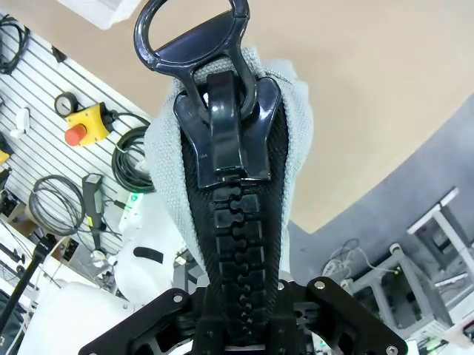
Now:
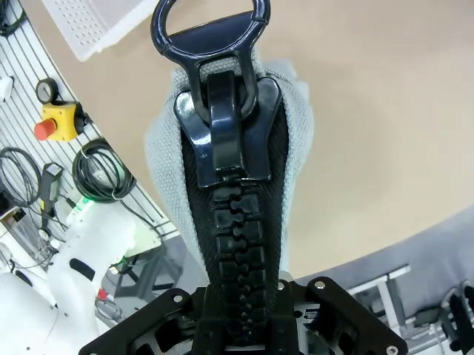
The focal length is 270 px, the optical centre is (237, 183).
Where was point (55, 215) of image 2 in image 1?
[106, 226]
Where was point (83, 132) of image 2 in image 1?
[113, 130]
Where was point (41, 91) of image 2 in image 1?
[60, 107]
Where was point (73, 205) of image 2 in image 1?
[123, 205]
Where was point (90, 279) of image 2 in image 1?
[160, 261]
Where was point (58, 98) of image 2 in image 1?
[79, 108]
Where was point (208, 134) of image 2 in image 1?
moved
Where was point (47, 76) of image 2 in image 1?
[62, 92]
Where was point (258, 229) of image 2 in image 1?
on the gripper
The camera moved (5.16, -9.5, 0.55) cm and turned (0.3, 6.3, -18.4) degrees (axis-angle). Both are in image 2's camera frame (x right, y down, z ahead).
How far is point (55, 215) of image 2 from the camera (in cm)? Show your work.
Same point in image 1: (106, 226)
Lens distortion: too large to triangulate
Estimated depth ≈ 63.6 cm
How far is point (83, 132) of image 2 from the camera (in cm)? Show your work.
Same point in image 1: (113, 130)
Lens distortion: too large to triangulate
Estimated depth ≈ 51.9 cm
